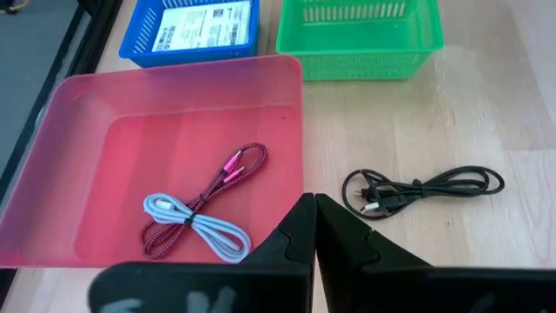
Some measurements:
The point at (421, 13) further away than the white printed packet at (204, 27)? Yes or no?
No.
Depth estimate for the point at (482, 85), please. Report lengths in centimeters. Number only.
28.9
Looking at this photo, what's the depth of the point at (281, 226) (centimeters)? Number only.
7.7
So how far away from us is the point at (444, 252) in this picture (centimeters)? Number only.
23.3
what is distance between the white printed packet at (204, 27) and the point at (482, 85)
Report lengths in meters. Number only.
0.317
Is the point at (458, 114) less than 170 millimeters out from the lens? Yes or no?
No.
